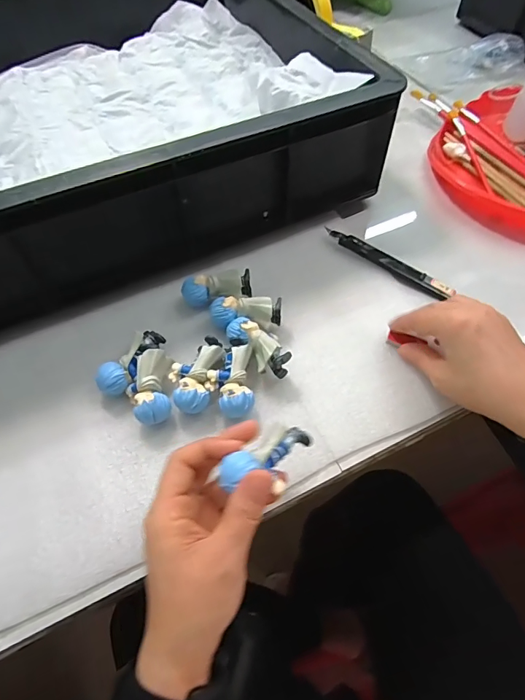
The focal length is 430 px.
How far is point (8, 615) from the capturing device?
0.269 m

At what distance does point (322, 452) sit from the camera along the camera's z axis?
32.7 cm

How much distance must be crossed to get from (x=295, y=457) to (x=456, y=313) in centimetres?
15.8

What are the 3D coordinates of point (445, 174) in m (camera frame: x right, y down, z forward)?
(0.203, -0.195, 0.475)

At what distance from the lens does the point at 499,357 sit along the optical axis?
0.284 metres

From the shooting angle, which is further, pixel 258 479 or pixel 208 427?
pixel 208 427

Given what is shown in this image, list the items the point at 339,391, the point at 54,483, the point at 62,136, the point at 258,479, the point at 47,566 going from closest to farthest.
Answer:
the point at 258,479 < the point at 47,566 < the point at 54,483 < the point at 339,391 < the point at 62,136

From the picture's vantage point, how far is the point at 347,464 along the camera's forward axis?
32.8 cm

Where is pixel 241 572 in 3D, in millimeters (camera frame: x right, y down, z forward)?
(-11, 120, 231)

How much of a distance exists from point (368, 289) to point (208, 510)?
0.822 ft

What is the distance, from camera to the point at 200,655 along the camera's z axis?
22.2cm

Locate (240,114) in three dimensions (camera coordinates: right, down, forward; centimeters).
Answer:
(-2.3, -25.7, 46.5)

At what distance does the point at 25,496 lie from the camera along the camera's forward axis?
30.5 cm

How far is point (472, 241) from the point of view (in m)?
0.450

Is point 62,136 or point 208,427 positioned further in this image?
point 62,136

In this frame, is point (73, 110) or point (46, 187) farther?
point (73, 110)

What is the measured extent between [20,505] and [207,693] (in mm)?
176

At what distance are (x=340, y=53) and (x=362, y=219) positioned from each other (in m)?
0.160

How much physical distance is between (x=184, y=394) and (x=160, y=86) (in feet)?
1.244

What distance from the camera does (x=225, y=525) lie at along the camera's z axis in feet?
0.766

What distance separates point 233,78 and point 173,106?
91 millimetres

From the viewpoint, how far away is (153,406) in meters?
0.321

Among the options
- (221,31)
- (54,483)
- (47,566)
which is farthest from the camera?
(221,31)
